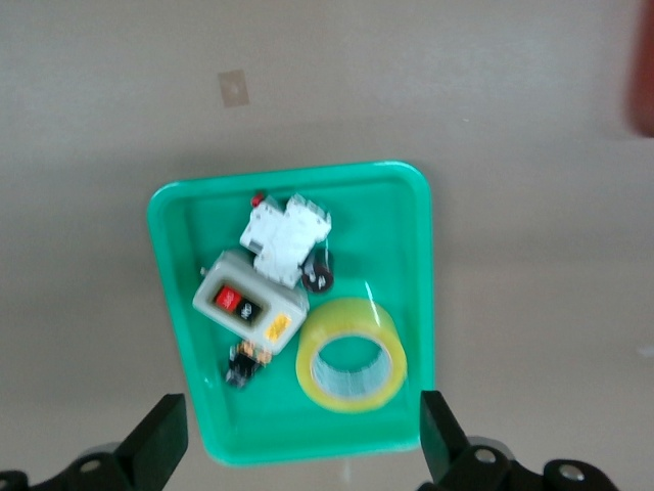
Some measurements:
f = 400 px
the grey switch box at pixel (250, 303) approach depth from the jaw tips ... 0.20 m
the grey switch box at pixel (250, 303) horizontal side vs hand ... left
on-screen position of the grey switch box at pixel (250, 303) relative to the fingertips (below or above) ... above
